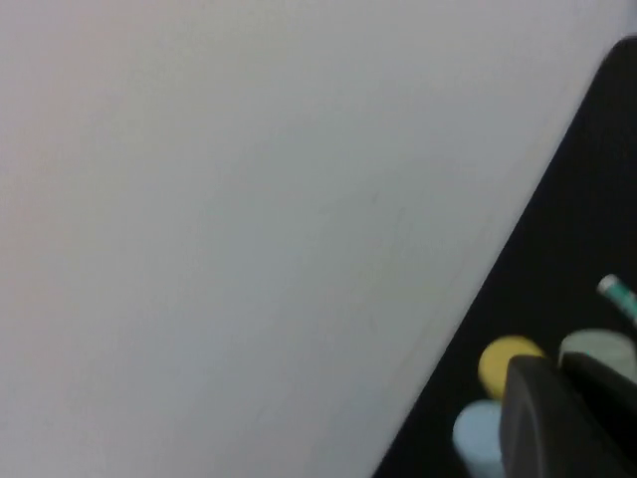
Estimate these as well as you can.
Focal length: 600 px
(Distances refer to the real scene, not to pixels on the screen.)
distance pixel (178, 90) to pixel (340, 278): 0.283 meters
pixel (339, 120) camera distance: 0.625 meters
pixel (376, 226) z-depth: 0.700 meters
